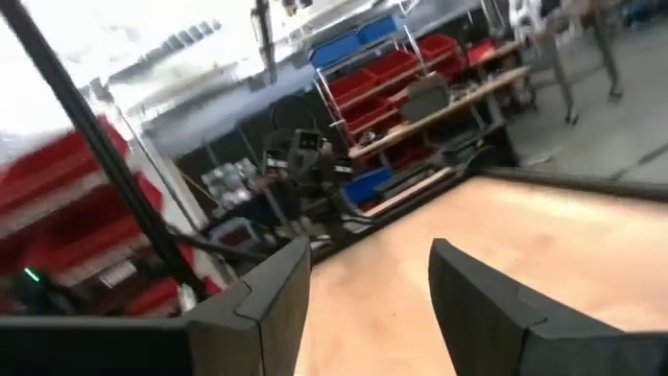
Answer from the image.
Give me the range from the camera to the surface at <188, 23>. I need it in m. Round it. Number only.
3.6
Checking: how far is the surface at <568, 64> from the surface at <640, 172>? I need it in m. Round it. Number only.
2.5
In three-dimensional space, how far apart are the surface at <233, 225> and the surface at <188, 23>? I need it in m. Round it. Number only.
2.3
